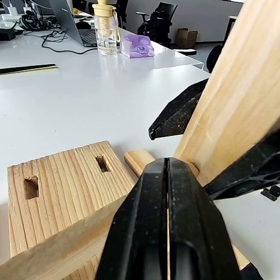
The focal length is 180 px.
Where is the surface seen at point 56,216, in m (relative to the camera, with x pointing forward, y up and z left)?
(0.183, -0.076, 0.082)

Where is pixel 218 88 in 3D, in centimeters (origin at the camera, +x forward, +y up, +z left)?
(8.3, 2.5, -3.8)

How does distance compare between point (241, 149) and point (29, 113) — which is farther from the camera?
point (29, 113)

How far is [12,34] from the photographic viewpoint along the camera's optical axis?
0.740 metres

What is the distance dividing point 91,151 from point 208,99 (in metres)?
0.201

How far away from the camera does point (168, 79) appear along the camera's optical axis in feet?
1.768

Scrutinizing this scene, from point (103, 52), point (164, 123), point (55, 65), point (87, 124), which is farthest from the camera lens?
point (103, 52)

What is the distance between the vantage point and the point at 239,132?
77 millimetres

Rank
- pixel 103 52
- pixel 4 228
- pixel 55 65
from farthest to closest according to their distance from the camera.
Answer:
1. pixel 103 52
2. pixel 55 65
3. pixel 4 228

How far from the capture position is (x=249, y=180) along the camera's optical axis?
0.080 metres

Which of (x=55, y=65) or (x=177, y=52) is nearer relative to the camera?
(x=55, y=65)

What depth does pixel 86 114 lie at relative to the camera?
37.1 centimetres

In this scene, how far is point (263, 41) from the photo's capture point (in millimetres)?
63

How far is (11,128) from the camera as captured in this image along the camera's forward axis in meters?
0.332

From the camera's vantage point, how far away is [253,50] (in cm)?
6.6

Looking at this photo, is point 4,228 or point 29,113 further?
point 29,113

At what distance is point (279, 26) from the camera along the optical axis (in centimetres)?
5.8

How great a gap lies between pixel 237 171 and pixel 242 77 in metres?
0.042

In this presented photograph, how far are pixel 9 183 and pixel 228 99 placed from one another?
9.37 inches

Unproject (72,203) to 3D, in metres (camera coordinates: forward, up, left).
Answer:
(0.195, -0.068, 0.071)

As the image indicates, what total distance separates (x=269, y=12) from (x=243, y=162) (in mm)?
57

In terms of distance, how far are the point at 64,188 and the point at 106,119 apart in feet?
0.591

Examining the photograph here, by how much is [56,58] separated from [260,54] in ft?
2.170
